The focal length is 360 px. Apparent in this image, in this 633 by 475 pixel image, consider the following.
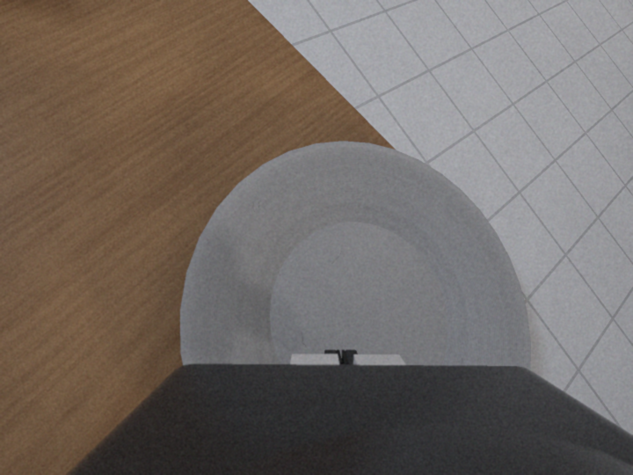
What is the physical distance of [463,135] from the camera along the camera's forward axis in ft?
0.728

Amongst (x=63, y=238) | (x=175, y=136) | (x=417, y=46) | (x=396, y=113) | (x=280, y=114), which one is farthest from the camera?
(x=417, y=46)

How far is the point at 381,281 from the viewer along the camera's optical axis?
168mm

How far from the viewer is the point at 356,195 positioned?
17.0 centimetres

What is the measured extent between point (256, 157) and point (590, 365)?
0.214 metres

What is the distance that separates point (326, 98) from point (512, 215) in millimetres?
129

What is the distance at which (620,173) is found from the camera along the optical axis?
26.4 centimetres

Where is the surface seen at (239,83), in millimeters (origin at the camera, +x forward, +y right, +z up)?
(177, -37, 75)

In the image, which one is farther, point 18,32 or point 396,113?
point 396,113

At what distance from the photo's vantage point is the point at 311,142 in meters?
0.181

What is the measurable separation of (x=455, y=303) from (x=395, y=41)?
0.530ft

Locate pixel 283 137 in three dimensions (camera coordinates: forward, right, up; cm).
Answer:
(17.7, -1.6, 4.8)

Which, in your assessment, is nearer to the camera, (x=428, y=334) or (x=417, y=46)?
(x=428, y=334)

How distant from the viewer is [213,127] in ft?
0.545

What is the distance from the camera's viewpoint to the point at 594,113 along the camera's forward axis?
0.275m

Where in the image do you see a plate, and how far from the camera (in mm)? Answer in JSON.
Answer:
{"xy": [352, 266], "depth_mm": 165}

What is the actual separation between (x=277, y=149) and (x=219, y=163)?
0.029m

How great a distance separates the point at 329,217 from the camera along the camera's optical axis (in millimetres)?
166
